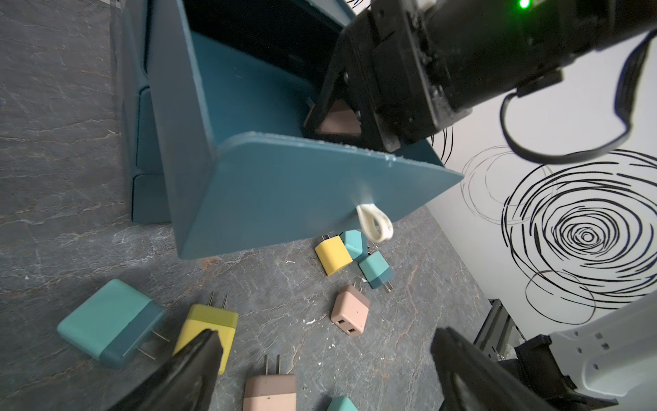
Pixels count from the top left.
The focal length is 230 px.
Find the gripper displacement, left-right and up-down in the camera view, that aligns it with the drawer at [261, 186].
left by 0.022m; up by 0.059m
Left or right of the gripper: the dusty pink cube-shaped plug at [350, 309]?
right
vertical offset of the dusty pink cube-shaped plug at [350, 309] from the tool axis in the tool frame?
down by 0.150m
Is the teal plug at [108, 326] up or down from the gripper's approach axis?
down
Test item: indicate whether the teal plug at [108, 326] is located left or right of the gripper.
left
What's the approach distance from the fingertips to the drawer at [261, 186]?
about 0.010m
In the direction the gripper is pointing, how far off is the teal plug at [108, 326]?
about 0.045m
